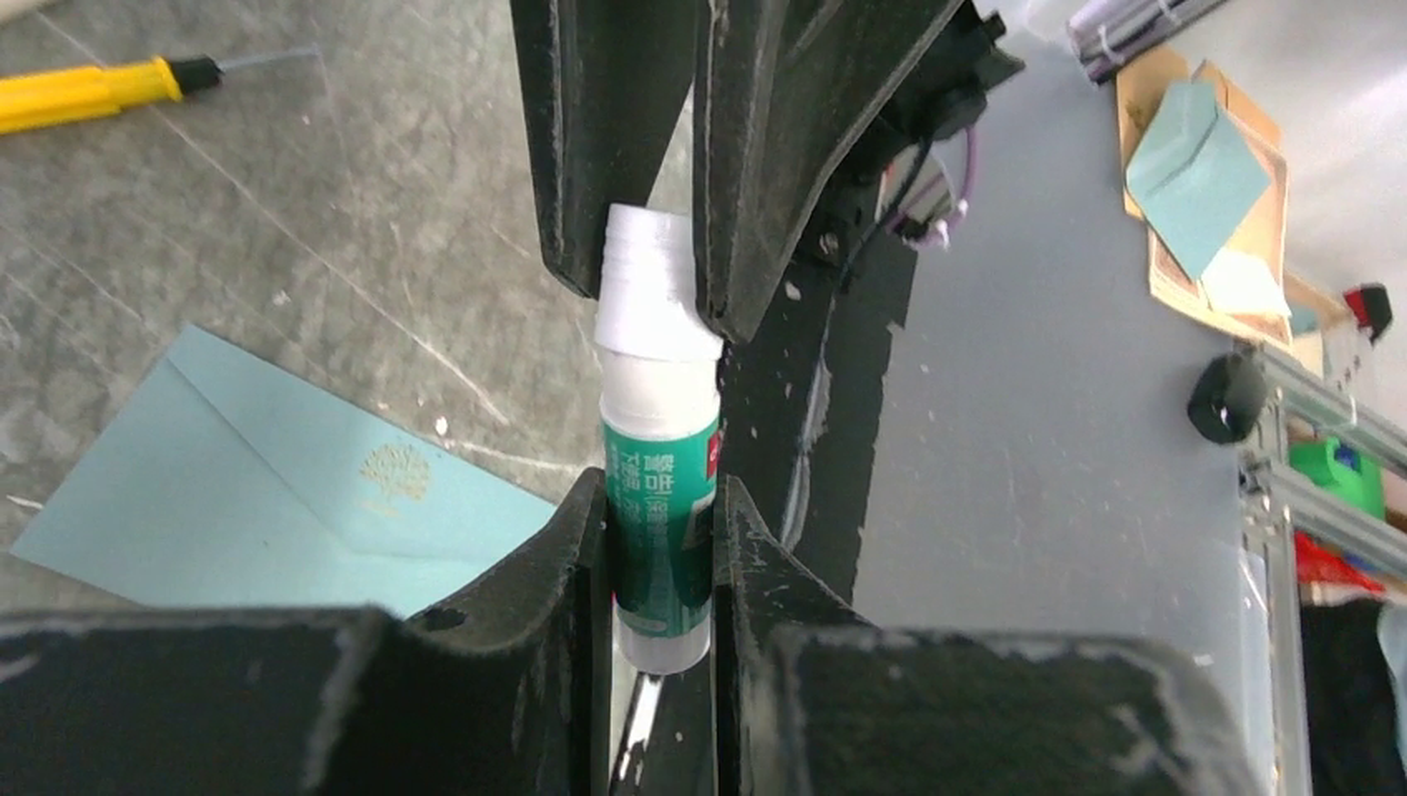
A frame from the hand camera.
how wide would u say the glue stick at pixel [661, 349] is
0.018 meters
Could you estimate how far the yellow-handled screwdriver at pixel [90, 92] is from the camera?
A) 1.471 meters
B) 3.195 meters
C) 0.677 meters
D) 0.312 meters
D)
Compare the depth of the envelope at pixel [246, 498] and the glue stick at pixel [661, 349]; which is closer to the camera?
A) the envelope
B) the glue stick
B)
